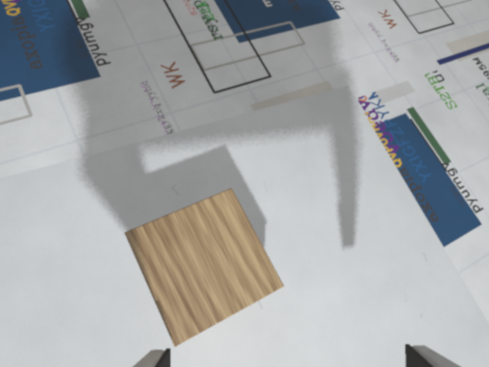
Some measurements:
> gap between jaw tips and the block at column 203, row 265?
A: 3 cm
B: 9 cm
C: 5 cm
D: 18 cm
C
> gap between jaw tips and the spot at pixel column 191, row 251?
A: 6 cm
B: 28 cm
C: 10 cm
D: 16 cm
A
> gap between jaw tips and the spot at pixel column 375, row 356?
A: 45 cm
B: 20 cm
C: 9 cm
C
